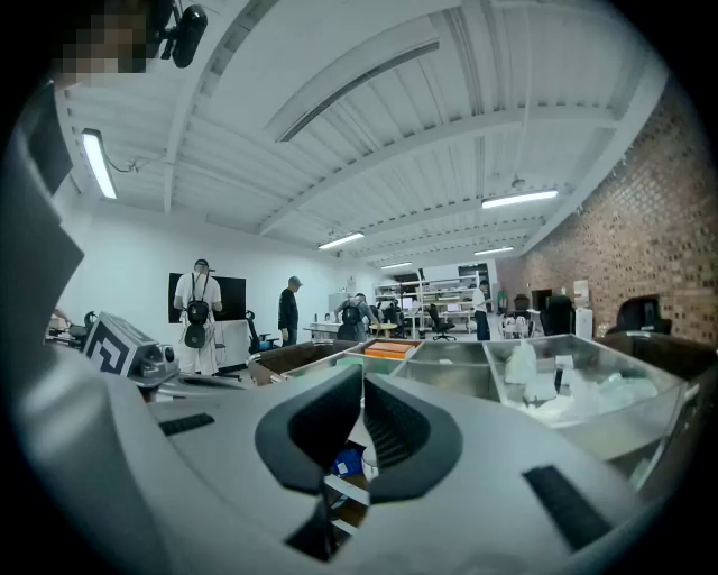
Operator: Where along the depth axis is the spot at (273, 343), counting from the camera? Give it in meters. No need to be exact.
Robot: The depth of the spot at (273, 343) is 2.79 meters.
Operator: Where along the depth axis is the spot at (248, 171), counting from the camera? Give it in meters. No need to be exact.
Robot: The depth of the spot at (248, 171) is 1.68 meters.
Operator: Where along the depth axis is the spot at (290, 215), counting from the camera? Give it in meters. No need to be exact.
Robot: The depth of the spot at (290, 215) is 2.57 meters.
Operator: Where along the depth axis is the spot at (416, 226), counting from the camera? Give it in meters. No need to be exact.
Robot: The depth of the spot at (416, 226) is 3.60 meters.
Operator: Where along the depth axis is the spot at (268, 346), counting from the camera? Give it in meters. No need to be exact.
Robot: The depth of the spot at (268, 346) is 2.73 meters.
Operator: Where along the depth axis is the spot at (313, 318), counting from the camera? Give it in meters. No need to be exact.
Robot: The depth of the spot at (313, 318) is 4.14 meters.
